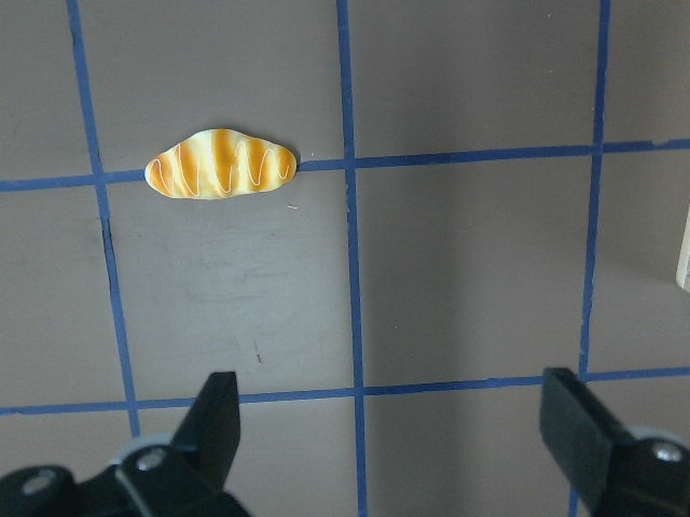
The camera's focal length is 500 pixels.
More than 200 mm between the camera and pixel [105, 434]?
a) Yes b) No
a
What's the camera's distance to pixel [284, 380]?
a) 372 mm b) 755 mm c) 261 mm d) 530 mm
d
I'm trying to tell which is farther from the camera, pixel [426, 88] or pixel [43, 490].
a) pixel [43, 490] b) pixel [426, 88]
b
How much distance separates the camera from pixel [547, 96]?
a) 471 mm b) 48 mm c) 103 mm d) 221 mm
a
